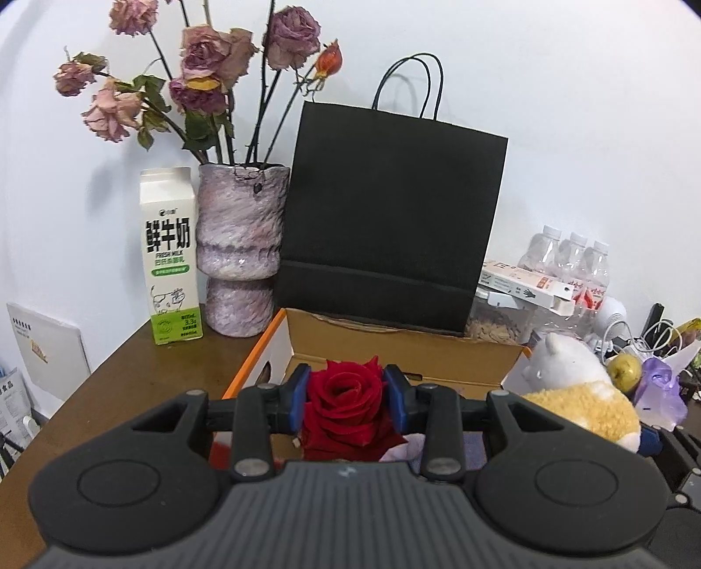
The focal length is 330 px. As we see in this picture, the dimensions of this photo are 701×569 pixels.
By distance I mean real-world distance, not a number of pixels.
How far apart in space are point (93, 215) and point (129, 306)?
8.24 inches

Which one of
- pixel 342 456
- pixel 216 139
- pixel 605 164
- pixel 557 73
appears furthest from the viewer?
pixel 605 164

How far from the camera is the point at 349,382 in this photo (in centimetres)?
13.6

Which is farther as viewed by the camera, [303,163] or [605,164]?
[605,164]

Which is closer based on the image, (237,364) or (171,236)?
(171,236)

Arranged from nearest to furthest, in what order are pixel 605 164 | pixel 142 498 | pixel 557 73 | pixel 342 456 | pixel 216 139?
pixel 142 498 → pixel 342 456 → pixel 216 139 → pixel 557 73 → pixel 605 164

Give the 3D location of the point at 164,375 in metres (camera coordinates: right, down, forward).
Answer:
(-0.226, 0.103, 0.347)

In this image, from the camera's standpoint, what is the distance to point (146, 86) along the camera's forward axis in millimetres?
303

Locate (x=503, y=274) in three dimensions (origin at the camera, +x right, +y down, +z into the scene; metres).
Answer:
(0.214, -0.023, 0.416)

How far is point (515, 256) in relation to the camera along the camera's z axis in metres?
0.506

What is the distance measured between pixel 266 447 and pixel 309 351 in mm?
362

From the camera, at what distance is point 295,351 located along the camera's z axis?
0.427 metres

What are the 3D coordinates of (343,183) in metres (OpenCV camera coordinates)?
(-0.006, -0.128, 0.373)

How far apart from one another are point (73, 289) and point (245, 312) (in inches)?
20.74

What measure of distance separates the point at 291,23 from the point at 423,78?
0.250 metres

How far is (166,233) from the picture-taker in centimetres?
35.5

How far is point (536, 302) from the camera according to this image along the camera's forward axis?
1.261ft

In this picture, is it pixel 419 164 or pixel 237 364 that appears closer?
pixel 419 164

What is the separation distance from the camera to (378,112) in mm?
343

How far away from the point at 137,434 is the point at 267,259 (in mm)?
370

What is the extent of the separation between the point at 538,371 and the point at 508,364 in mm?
233

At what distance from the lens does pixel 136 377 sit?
0.331 meters

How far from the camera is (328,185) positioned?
37.4 cm
